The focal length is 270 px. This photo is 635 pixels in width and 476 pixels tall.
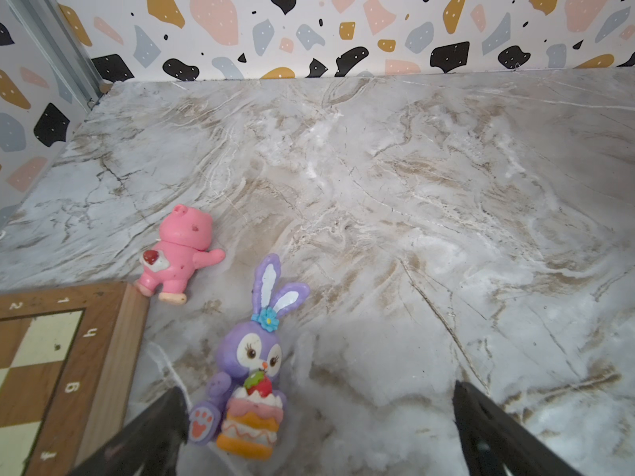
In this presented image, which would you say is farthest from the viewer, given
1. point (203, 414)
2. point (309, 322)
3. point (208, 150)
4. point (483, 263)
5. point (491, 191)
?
point (208, 150)

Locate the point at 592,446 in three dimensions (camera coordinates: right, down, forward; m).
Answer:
(0.144, 0.102, 0.134)

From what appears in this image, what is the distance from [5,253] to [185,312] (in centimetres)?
16.9

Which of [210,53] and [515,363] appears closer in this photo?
[515,363]

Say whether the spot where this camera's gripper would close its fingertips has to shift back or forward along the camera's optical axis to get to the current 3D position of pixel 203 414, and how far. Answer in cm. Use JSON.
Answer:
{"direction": "forward", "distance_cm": 2.6}

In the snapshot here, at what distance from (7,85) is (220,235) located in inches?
13.32

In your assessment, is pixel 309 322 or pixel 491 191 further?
pixel 491 191

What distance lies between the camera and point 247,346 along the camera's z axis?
0.141 metres

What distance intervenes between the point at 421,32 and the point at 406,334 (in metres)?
0.395

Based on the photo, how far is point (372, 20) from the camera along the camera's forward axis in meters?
0.366

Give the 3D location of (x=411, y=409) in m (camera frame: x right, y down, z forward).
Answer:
(0.053, 0.090, 0.146)

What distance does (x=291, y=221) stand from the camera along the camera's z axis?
0.755 feet

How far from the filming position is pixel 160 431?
7.9 cm

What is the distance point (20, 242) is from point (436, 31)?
0.515 meters

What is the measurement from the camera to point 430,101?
33.7 cm

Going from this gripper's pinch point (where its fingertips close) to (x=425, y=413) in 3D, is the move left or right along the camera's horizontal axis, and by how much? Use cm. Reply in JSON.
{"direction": "right", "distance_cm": 5.8}

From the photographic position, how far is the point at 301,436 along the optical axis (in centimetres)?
14.0

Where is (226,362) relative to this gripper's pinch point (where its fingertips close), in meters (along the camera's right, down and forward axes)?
(-0.048, 0.006, 0.042)

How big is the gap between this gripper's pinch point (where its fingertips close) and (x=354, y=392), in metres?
0.069

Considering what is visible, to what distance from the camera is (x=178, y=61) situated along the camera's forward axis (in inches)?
15.18

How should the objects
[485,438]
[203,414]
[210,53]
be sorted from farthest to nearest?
[210,53] > [203,414] > [485,438]

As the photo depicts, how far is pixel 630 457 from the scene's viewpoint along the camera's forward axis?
0.131m

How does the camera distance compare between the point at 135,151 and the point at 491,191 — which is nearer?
the point at 491,191

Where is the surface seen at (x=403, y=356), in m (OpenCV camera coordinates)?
(0.054, 0.069, 0.163)

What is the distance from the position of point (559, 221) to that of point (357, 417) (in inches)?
8.83

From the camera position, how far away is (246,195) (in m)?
0.250

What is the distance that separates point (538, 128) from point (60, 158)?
52.1 cm
